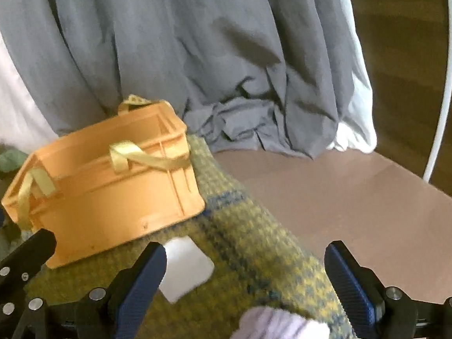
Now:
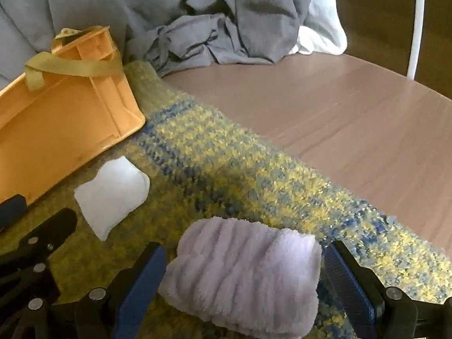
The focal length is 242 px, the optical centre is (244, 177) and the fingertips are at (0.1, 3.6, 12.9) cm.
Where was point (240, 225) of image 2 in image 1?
[284, 315]
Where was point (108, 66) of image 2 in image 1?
[182, 162]
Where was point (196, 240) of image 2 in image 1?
[256, 321]
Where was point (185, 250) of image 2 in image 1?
[247, 325]
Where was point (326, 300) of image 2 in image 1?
out of view
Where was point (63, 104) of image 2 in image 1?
[139, 183]
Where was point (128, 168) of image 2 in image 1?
[195, 249]
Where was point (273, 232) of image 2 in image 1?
[304, 321]
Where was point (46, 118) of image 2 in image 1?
[121, 192]
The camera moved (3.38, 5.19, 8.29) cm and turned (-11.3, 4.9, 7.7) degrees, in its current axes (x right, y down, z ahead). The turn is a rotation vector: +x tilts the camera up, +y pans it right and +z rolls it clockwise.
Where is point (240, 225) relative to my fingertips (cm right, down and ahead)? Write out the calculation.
In image 1: (284, 315)
Lens distortion: too large to triangulate
Estimated depth ~ 12.8 cm
Right of the camera = (x - centre x) * depth / focal length = (240 - 244) * 12.8 / 242 = -0.2 cm
Down from the camera = (y - centre y) * depth / focal length = (225 - 177) * 12.8 / 242 = 2.5 cm
From the fingertips = (right, down, depth) - fingertips = (-0.2, 2.5, 12.8) - (0.1, 3.6, 12.9) = (-0.3, -1.1, -0.1) cm
Would closing now pinch that exact spot? maybe
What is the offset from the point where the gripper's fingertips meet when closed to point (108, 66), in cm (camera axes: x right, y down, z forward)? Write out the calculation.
In image 1: (182, 162)
Lens distortion: too large to triangulate
Estimated depth ~ 21.0 cm
Right of the camera ~ -14.7 cm
Down from the camera ~ -12.0 cm
From the fingertips = (right, down, depth) - fingertips = (-14.7, -12.0, 21.0) - (0.1, 3.6, 12.9) = (-14.8, -15.6, 8.1) cm
Would closing now pinch that exact spot? no
